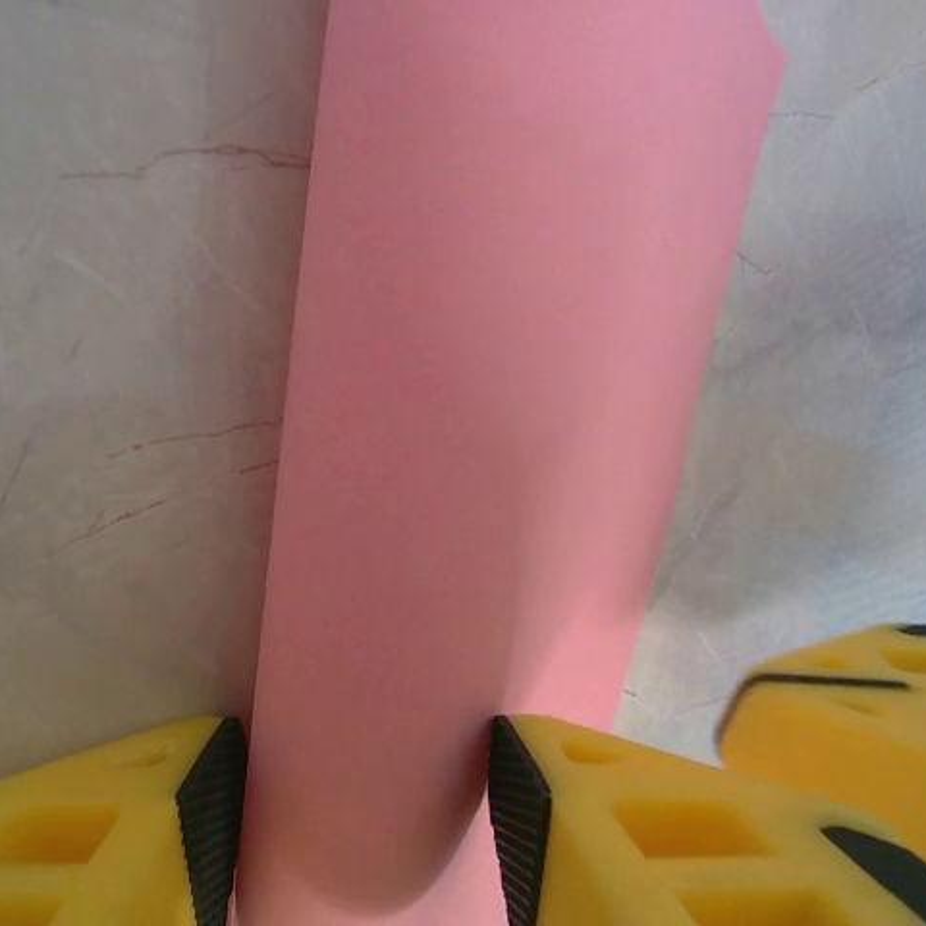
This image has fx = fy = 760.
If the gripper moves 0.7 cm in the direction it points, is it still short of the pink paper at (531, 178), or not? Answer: yep
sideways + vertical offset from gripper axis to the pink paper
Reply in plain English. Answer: Pointing the fingers straight at the pink paper calls for a shift of 1.8 cm right and 6.4 cm up.
